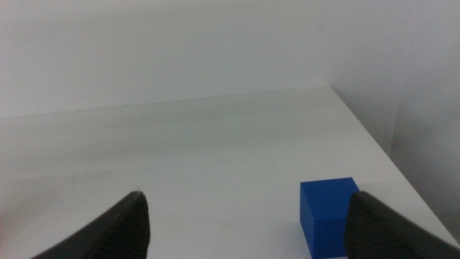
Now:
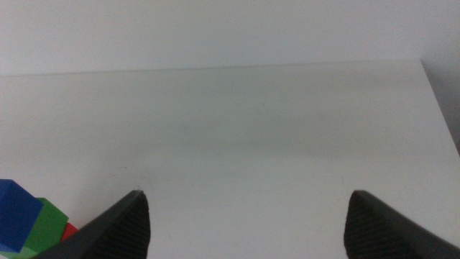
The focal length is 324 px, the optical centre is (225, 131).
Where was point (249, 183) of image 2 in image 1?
[176, 172]
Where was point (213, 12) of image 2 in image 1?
[144, 43]
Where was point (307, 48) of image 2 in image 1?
[230, 75]
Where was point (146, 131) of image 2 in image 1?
[75, 148]
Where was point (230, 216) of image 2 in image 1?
[154, 198]
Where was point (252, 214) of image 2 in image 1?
[178, 193]
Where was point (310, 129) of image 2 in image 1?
[237, 131]
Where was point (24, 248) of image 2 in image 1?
out of view
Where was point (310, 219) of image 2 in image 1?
[236, 189]
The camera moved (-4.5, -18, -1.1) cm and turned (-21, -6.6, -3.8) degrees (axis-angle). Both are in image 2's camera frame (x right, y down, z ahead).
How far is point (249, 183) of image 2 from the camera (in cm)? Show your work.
Match in image 1: (176, 172)
Lens distortion: small
Corrected for the turn = (176, 172) rotated by (21, 6.6, 3.8) degrees = (215, 49)
Disparity in y = 49 - 183 = -134 px
Pixels from centre = 49 - 131 = -82 px
Depth = (focal length · move down - pixels from centre · move ahead) / disparity = (324 · (-18) - (-82) · (-1.1)) / (-134) = (-5832 - 90.2) / (-134) = -5922.2 / (-134) = 44.2 cm
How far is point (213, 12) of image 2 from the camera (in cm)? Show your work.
Match in image 1: (144, 43)
Lens distortion: small
Corrected for the turn = (144, 43) rotated by (21, 6.6, 3.8) degrees = (183, -107)
Disparity in y = -107 - 12 = -119 px
Pixels from centre = -107 - 131 = -238 px
Depth = (focal length · move down - pixels from centre · move ahead) / disparity = (324 · (-18) - (-238) · (-1.1)) / (-119) = (-5832 - 261.8) / (-119) = -6093.8 / (-119) = 51.2 cm
